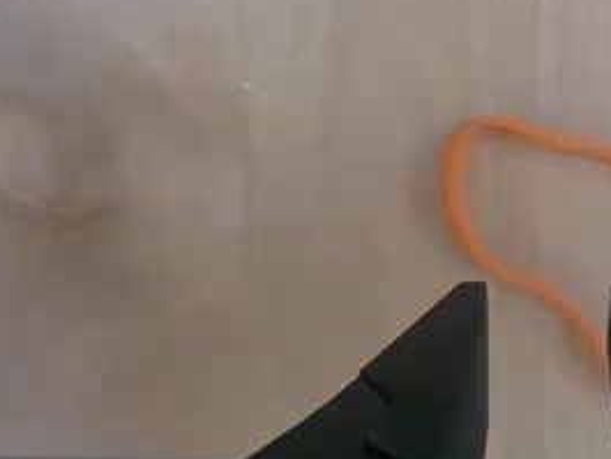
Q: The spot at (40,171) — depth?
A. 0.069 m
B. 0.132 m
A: B
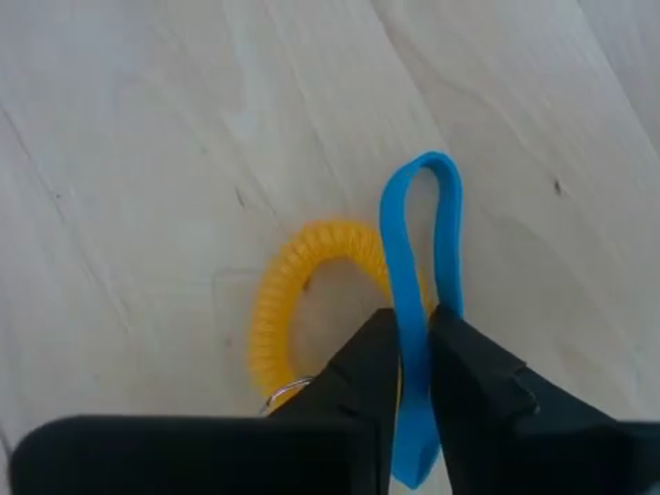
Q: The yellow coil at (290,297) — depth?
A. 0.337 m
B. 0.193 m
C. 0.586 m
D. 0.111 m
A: D
